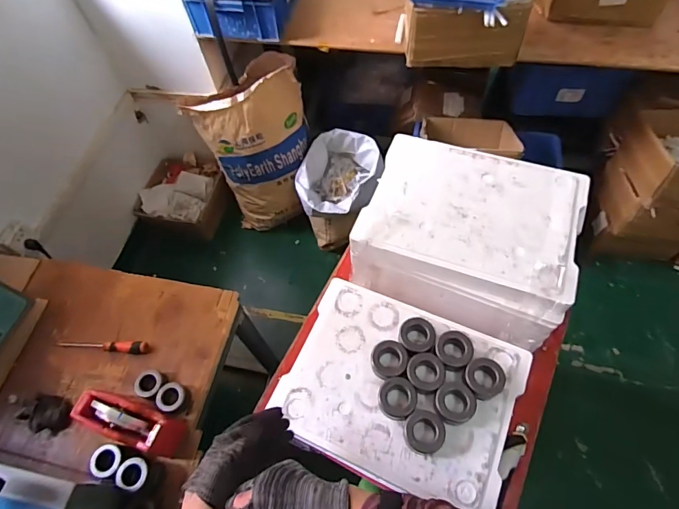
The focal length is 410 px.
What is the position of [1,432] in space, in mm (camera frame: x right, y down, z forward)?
(-734, 386, 887)

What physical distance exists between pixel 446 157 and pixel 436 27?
1.576 feet

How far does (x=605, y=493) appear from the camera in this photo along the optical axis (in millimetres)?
1304

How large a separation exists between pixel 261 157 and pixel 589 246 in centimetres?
136.8

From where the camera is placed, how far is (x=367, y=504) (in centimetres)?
42.7

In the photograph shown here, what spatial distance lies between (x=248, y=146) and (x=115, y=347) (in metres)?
0.825

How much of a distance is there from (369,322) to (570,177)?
0.465 metres

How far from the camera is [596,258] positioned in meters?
1.672

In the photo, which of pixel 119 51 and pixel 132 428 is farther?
pixel 119 51

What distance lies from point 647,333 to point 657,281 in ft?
0.699

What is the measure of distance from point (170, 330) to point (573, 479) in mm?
1301

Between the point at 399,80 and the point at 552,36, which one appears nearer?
the point at 552,36

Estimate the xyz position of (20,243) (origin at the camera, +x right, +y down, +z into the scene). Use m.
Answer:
(-0.943, -0.034, 1.211)

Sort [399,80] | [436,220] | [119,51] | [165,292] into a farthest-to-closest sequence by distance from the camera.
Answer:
[399,80] → [119,51] → [165,292] → [436,220]

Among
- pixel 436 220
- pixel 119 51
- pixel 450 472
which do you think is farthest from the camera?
pixel 119 51

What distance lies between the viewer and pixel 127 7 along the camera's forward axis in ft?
4.870

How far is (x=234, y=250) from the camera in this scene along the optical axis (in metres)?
1.806

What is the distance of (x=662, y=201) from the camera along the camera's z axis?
1310 mm

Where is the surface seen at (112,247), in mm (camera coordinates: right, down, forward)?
(-950, -27, 1713)

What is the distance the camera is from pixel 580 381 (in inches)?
56.96

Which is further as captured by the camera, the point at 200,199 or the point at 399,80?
the point at 399,80

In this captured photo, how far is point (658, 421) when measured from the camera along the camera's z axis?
1.331 m

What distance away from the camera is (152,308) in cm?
101.2
